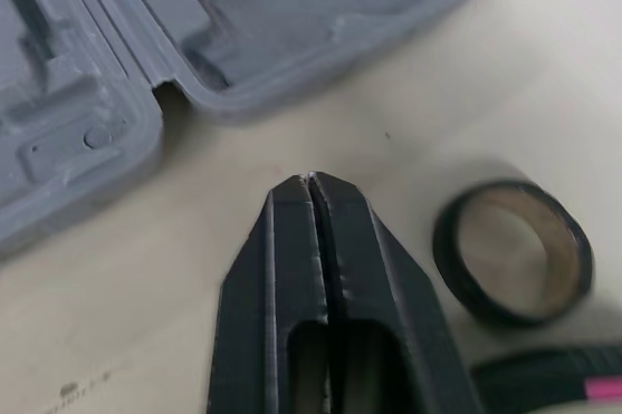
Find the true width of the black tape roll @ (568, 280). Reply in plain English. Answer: Roughly 4.0 cm.
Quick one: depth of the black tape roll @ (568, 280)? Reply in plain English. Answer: Its depth is about 11.8 cm.
